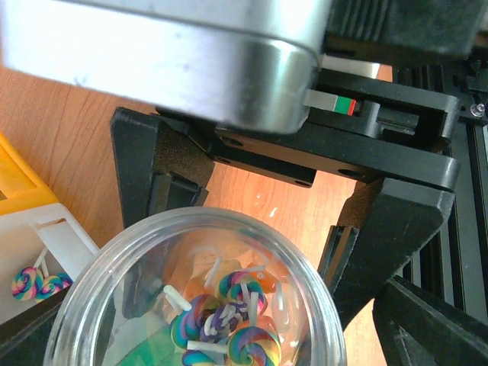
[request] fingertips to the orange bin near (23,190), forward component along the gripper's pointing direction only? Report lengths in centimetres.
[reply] 11.9 centimetres
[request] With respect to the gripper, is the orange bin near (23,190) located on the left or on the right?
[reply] left
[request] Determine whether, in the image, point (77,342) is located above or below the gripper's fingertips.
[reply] below
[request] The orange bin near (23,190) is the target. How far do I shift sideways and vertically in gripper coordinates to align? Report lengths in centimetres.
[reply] left: 15.9 centimetres, down: 2.2 centimetres
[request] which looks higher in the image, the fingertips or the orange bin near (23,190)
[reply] the orange bin near (23,190)
